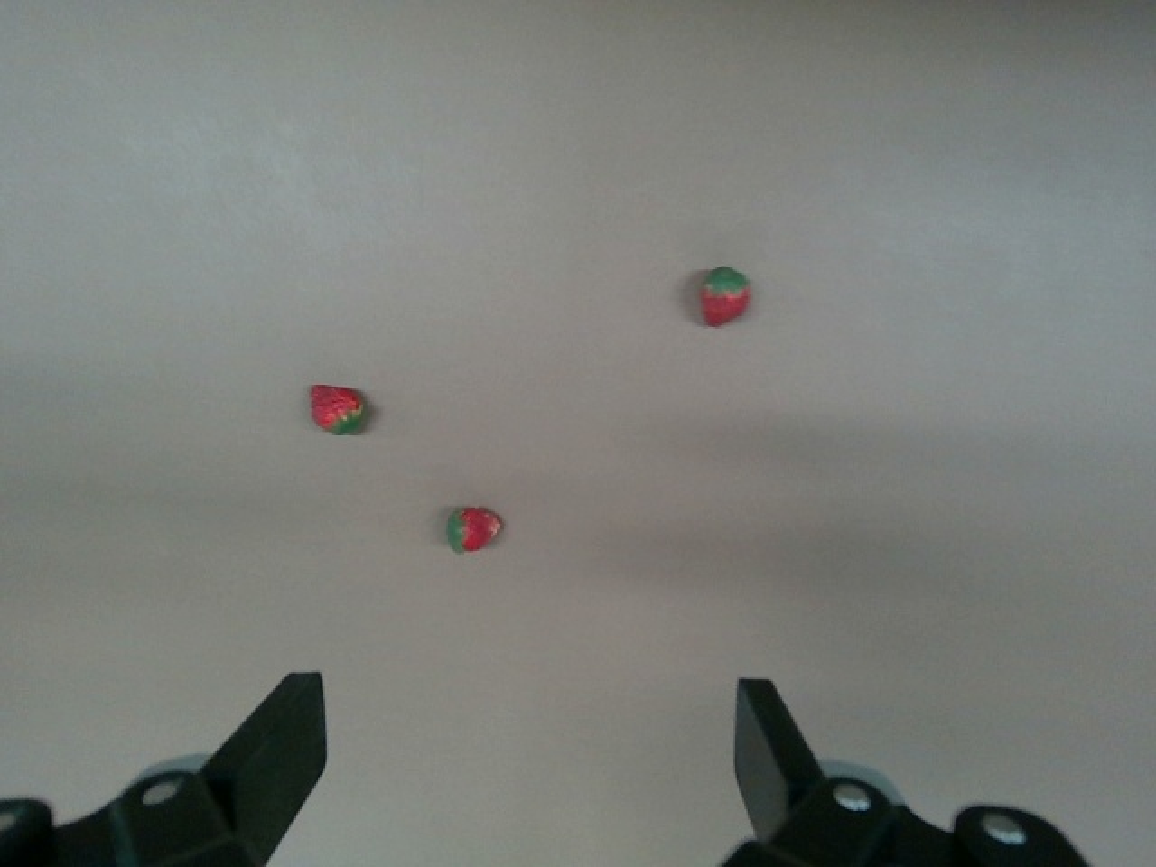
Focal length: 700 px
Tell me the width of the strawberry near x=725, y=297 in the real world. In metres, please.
0.030

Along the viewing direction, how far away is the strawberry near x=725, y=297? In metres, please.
0.442

